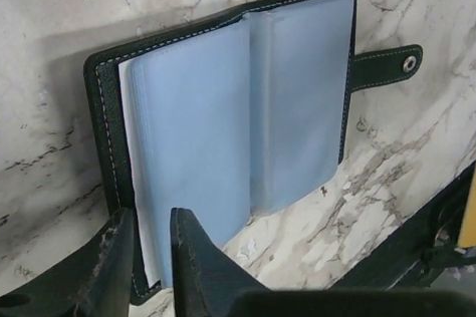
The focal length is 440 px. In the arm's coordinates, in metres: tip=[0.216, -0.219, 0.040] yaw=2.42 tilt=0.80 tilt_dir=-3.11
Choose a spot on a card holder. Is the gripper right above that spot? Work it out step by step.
Card holder: at (220, 94)
Where the gripper would land: (139, 207)
Offset right in the image: about 0.039 m
Offset up in the image: about 0.036 m
Image right, in the arm's axes = (cos(yaw), sin(yaw)) = (cos(2.42), sin(2.42)) = (-0.751, 0.661)
Image up, in the arm's axes = (-sin(yaw), cos(yaw)) = (-0.661, -0.751)
Move = offset right * image right + offset up * image up = 0.039 * (-0.751, 0.661) + 0.036 * (-0.661, -0.751) = (-0.053, -0.001) m
Goal = tip + move = (0.216, -0.219) + (-0.053, -0.001) = (0.163, -0.220) m
Length of the move = sqrt((-0.053)^2 + (-0.001)^2) = 0.053 m
Lined up (within 0.02 m)? 0.053 >= 0.02, so no
